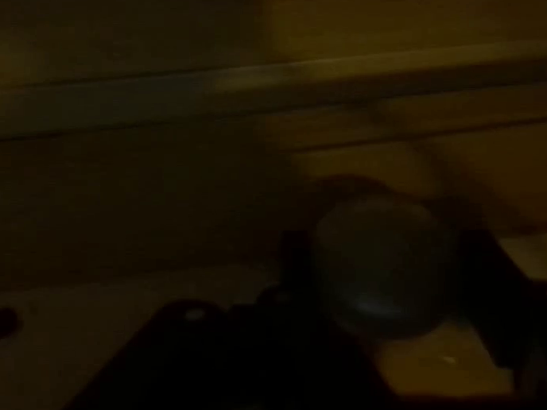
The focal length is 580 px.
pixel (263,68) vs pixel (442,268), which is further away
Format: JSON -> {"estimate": "pixel (263,68)"}
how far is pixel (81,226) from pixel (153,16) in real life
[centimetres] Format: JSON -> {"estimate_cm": 13.4}
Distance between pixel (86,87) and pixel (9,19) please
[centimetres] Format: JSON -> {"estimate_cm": 6.3}
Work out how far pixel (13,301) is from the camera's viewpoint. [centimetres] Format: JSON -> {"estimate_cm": 18.7}
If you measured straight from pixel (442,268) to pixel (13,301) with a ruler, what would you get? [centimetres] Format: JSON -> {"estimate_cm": 13.4}
